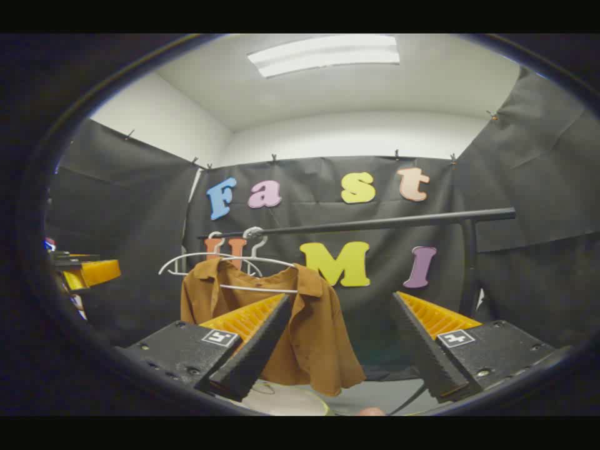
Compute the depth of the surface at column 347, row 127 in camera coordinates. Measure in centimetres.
211
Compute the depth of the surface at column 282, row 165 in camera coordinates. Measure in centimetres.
180
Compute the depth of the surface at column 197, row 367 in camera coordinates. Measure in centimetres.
5
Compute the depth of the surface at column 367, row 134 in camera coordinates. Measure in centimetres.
199
